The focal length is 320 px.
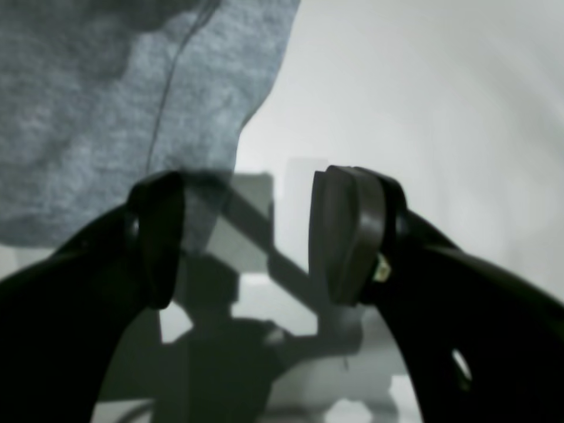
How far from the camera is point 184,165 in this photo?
4.44 inches

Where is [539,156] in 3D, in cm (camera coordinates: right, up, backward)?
(10.3, 2.2, -13.6)

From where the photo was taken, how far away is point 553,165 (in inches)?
5.38

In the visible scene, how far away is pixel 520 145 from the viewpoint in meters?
0.14

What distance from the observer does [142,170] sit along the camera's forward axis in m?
0.11

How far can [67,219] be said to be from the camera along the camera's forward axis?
0.11 metres

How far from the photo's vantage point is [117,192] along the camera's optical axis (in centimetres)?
11.0

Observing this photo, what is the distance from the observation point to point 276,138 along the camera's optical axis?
0.12 m

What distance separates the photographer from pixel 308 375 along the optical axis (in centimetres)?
12.5

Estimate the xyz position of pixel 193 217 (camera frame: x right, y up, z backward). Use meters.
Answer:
(-0.032, -0.002, -0.114)

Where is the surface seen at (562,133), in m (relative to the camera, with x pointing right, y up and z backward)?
(0.113, 0.031, -0.136)

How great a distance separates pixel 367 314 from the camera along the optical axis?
0.13 meters
